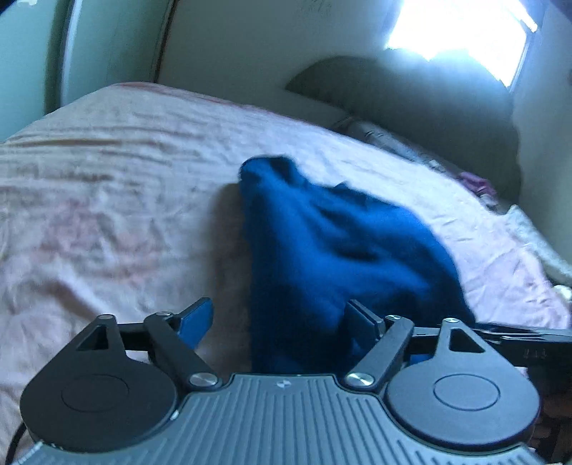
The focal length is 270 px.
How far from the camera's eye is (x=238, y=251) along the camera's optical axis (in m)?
0.21

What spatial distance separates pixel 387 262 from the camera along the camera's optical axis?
20.3 cm

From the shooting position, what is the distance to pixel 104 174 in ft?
0.74

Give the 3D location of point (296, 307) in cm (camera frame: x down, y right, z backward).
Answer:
(3.7, 0.7, -14.1)

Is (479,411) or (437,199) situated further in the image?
(437,199)

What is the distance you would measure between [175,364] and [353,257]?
0.527ft

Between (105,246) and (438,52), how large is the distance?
1.72m

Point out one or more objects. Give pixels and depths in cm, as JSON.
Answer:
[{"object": "bed", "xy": [107, 200], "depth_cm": 20.3}, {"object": "blue cloth", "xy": [322, 250], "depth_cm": 19.2}]

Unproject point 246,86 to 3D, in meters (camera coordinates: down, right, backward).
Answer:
(-0.812, -0.197, -1.245)

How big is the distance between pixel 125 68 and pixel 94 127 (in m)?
0.90

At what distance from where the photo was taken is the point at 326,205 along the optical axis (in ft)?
0.78

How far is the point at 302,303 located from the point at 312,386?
0.08 m

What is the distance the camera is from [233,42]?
109.1cm

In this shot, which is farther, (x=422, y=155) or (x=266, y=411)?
(x=422, y=155)

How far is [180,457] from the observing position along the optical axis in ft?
0.11

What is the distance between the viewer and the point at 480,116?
1.24m

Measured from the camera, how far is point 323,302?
148 mm

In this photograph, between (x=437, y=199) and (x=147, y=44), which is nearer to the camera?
(x=437, y=199)
